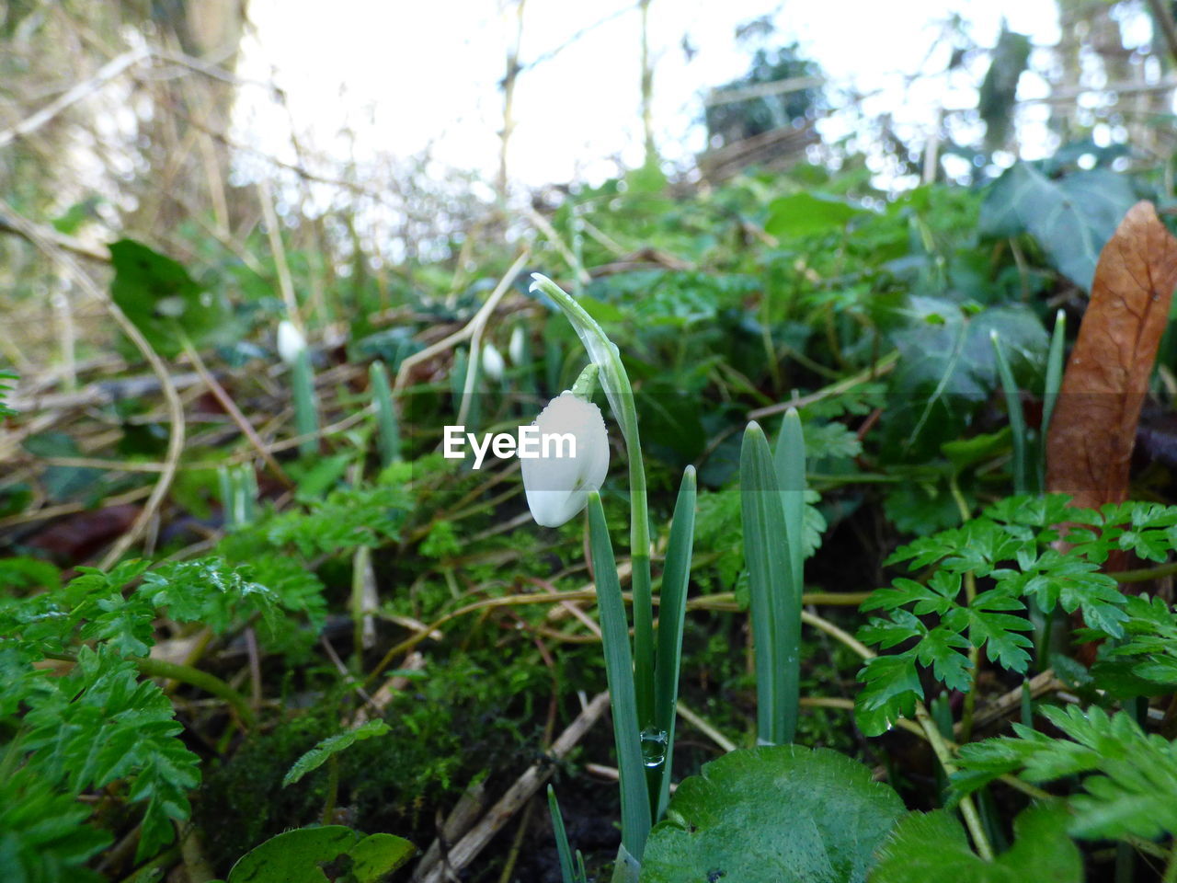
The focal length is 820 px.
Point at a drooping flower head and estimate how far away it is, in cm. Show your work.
Location: (565, 471)
Endpoints: (549, 526), (581, 399)
Apparent size = √((581 − 549)² + (526 − 399)²) = 131 px
Real size ≈ 1.9 cm
Depth = focal length × real size / apparent size = 820 × 1.9 / 131 = 11.9 cm
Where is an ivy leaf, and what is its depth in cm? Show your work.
Location: (162, 298)
Endpoints: (110, 248), (202, 338)
Apparent size = √((202 − 110)² + (338 − 248)²) = 129 px
Real size ≈ 5.3 cm
Depth = focal length × real size / apparent size = 820 × 5.3 / 129 = 33.7 cm
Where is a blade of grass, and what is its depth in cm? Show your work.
Location: (621, 682)
Endpoints: (596, 495), (638, 858)
Apparent size = √((638 − 596)² + (858 − 495)²) = 365 px
Real size ≈ 5.8 cm
Depth = focal length × real size / apparent size = 820 × 5.8 / 365 = 13.0 cm
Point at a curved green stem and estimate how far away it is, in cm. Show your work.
Location: (638, 486)
Endpoints: (546, 277), (652, 722)
Apparent size = √((652 − 546)² + (722 − 277)²) = 457 px
Real size ≈ 7.1 cm
Depth = focal length × real size / apparent size = 820 × 7.1 / 457 = 12.7 cm
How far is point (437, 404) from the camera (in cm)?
36.0
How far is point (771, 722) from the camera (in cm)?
14.8
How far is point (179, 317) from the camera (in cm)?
34.9
